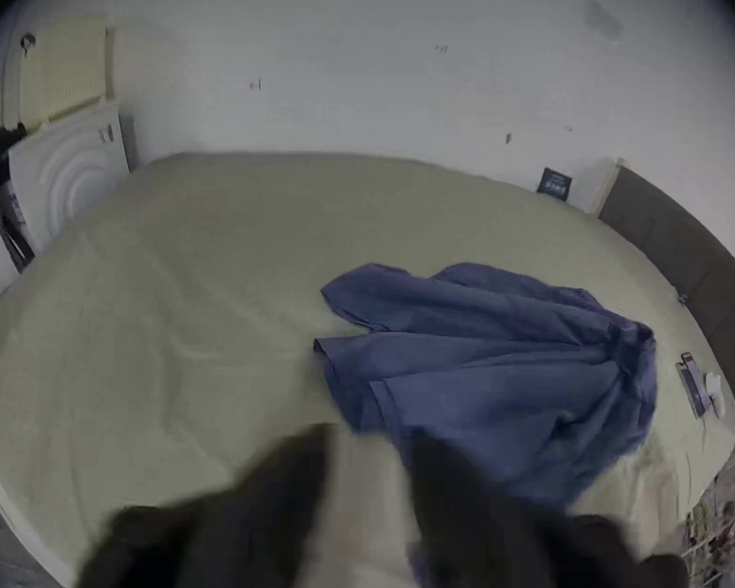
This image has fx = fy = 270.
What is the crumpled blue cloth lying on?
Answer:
A bed with a beige sheet
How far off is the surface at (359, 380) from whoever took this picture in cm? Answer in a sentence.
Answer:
It's 21.8 cm away.
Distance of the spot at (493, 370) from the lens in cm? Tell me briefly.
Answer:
Depth: 20.8 cm.
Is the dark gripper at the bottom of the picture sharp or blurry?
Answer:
Blurry
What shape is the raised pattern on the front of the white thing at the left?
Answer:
Round, with curved rings
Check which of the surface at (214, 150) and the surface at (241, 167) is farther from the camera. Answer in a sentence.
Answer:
The surface at (214, 150) lies farther out.
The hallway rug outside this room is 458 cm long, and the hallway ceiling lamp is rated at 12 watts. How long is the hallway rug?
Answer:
The hallway rug is 458 cm long.
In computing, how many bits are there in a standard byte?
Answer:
Eight bits
